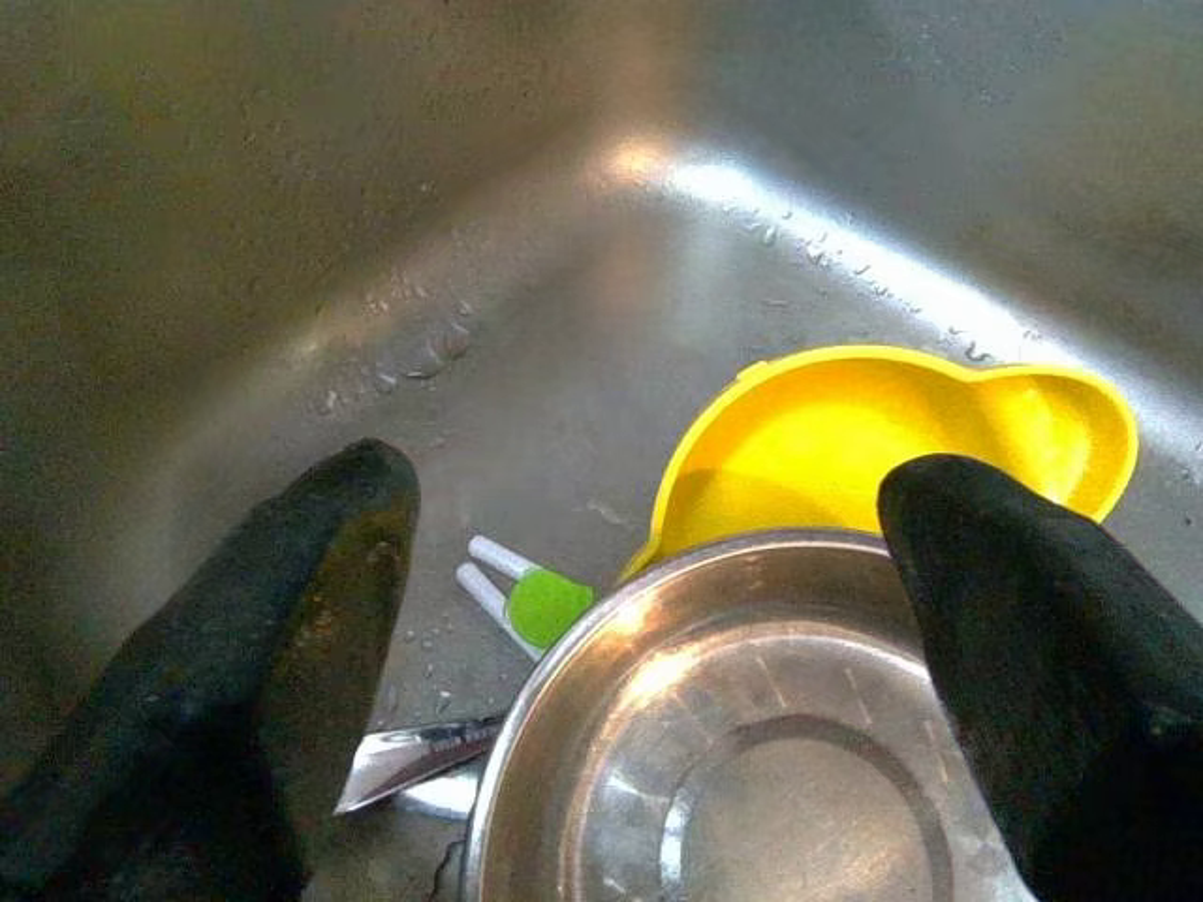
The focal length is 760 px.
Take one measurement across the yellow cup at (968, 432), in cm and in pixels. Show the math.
Physical size ~ 12.2 cm
Opposite edges: (666, 470), (1133, 412)
Size in the image = sqrt((1133 - 666)**2 + (470 - 412)**2) = 471 px
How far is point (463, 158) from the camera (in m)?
0.277
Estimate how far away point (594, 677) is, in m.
0.191
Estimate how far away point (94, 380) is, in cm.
21.4
